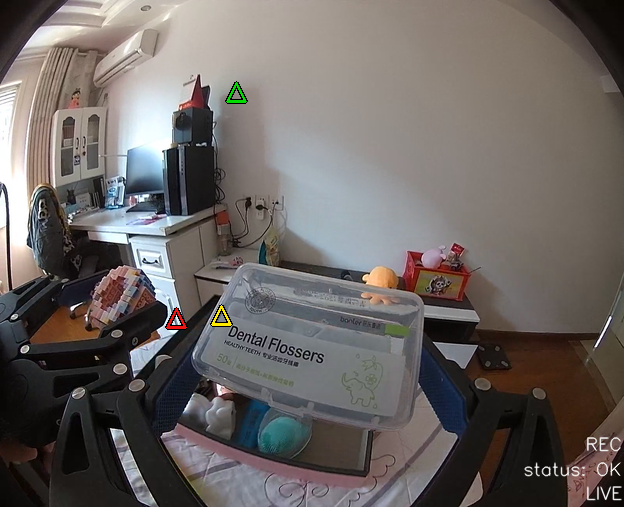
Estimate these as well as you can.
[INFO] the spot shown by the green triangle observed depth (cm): 112.4
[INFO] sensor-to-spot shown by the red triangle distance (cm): 114.4
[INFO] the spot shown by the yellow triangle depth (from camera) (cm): 9.6
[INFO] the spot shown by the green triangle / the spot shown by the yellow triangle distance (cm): 154.1
